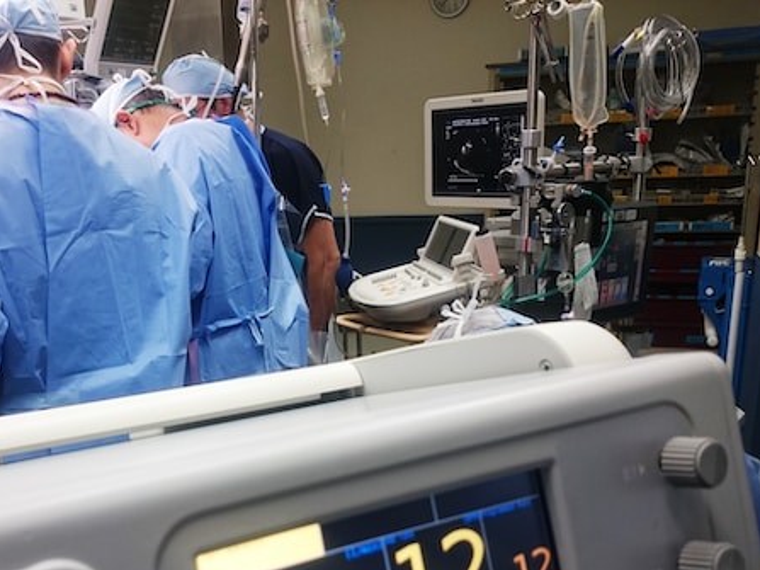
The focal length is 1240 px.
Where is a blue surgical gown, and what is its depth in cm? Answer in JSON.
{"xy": [41, 264], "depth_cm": 276.6}
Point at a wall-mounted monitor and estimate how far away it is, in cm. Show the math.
Position in the image: (473, 148)
Endpoints: (444, 208), (502, 91)
Size in the image = √((502 − 444)² + (208 − 91)²) = 131 px
Real size ≈ 46.7 cm
Distance = focal length × real size ÷ size in the image = 1240 × 46.7 ÷ 131 = 442.0 cm
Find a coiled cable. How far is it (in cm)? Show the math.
Position in the image: (660, 67)
Endpoints: (657, 118), (663, 14)
Size in the image = √((663 − 657)² + (118 − 14)²) = 104 px
Real size ≈ 33.7 cm
Distance = focal length × real size ÷ size in the image = 1240 × 33.7 ÷ 104 = 401.8 cm
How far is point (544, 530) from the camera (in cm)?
187.6
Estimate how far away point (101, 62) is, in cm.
387.0
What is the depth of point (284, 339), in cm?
357.5
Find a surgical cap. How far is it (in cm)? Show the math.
Position in the image: (199, 77)
Endpoints: (164, 72), (233, 82)
Size in the image = √((233 − 164)² + (82 − 72)²) = 70 px
Real size ≈ 22.4 cm
Distance = focal length × real size ÷ size in the image = 1240 × 22.4 ÷ 70 = 396.8 cm
